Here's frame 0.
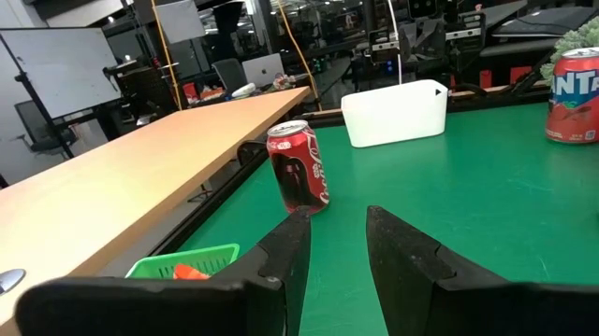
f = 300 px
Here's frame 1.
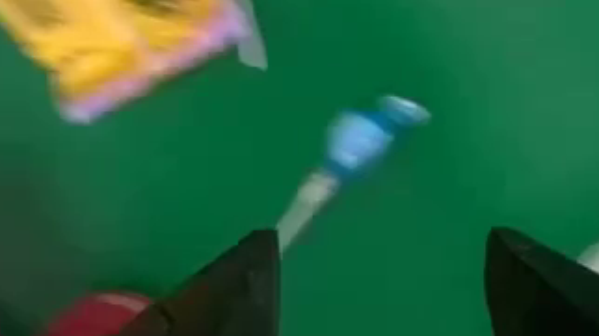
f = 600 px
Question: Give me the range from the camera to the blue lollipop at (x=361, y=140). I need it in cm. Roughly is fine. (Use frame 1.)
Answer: 23

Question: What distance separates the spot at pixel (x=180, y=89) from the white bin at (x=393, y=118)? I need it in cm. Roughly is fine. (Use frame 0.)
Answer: 214

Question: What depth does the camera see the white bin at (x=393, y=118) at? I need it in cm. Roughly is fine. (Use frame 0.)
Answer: 56

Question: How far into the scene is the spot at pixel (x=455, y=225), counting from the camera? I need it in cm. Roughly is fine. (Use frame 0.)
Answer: 34

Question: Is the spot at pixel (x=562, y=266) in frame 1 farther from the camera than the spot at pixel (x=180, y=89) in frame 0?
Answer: No.

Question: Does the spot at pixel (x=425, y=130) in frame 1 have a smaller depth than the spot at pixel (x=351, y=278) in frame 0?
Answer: Yes.

